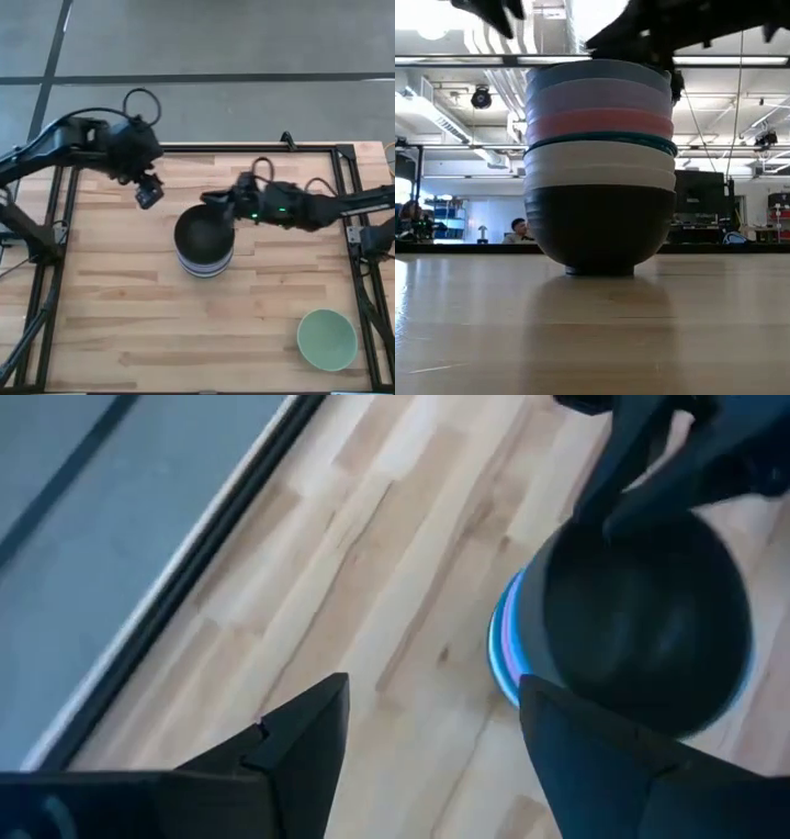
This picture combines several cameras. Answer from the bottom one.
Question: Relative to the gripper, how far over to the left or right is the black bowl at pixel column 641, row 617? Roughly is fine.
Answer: Right: 16 cm.

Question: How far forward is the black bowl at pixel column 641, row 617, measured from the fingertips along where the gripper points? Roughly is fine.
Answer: 16 cm.

